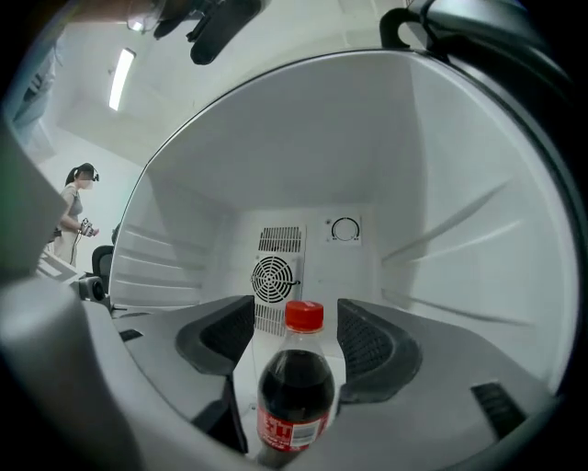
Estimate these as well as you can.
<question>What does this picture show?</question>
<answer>A gripper's jaws are on either side of a red-capped bottle of dark liquid inside a white compartment.</answer>
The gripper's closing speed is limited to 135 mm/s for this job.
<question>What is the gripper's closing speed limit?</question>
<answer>135 mm/s</answer>
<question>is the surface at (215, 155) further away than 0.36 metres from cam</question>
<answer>No.</answer>
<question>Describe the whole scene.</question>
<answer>A gripper with dark pads on its jaws reaches into a white, box-like compartment with a vented fan grille on its back wall. A bottle of dark liquid with a red cap is between the jaws. Outside, on the left, a person wearing something dark on their head stands in a bright white room.</answer>
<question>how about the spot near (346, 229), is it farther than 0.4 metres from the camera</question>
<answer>No.</answer>
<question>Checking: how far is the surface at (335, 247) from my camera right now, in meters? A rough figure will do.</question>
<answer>Approx. 0.23 metres.</answer>
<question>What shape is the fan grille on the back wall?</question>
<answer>Round</answer>
